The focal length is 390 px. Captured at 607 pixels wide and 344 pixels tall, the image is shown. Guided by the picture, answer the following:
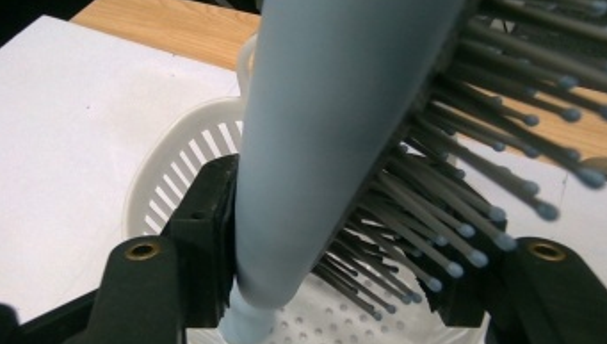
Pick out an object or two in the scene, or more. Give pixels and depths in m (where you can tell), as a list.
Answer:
- basket [180,177]: 0.181 m
- hairbrush [340,97]

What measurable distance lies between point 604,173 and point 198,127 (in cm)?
25.8

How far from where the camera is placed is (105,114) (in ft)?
1.041

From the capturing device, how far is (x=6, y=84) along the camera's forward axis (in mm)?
354

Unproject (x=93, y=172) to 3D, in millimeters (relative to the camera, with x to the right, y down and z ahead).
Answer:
(-157, 0, 282)

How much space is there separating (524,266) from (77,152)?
0.316 m

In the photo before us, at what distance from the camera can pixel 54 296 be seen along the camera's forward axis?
0.229m

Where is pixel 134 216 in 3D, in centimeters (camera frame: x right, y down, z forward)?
(-6.6, 1.7, 14.8)

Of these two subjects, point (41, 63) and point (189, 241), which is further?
point (41, 63)

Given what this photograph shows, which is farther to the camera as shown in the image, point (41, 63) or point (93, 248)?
point (41, 63)

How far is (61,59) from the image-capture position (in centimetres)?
36.7

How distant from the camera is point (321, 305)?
0.678ft

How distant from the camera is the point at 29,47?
1.262 feet

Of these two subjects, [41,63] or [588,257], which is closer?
[588,257]

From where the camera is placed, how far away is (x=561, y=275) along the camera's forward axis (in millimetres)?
65

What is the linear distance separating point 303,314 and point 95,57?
12.40 inches

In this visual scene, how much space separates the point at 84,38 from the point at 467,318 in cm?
43.0

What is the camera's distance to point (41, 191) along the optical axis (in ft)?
0.911
